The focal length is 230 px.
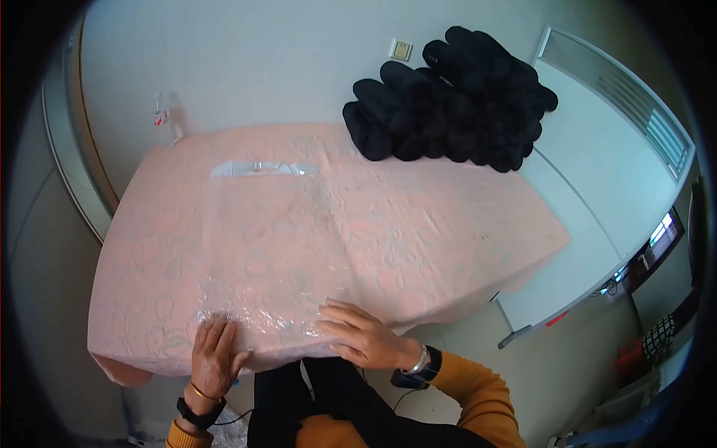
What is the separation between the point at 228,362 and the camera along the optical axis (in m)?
0.268

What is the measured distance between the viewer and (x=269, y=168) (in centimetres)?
56.9

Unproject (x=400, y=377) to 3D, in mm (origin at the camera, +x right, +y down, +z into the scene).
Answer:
(73, 240, 325)

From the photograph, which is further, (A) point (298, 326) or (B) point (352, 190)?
(B) point (352, 190)

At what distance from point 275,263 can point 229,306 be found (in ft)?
0.405

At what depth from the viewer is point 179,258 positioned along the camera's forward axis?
365 mm

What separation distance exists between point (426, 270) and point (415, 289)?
0.058m

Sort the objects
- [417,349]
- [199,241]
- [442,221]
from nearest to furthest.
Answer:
[417,349]
[199,241]
[442,221]

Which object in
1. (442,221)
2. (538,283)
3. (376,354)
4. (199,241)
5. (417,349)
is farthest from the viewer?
(538,283)

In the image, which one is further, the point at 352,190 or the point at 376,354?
the point at 352,190

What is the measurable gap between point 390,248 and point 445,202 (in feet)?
0.865

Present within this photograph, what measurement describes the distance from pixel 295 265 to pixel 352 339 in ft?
0.617

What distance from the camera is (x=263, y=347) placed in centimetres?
31.5

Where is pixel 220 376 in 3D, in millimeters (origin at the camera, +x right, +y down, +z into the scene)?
(-202, 211, 244)

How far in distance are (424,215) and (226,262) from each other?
0.489 m

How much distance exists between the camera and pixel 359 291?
42.3cm

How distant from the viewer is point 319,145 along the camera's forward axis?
2.324 feet

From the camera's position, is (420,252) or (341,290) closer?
(341,290)

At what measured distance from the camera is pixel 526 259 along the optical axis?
0.612m

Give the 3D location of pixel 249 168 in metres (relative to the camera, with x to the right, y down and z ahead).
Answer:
(-0.288, -0.177, 0.546)

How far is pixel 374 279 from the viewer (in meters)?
0.447

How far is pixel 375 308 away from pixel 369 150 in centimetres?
47.9

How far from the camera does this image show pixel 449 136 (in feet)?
2.381
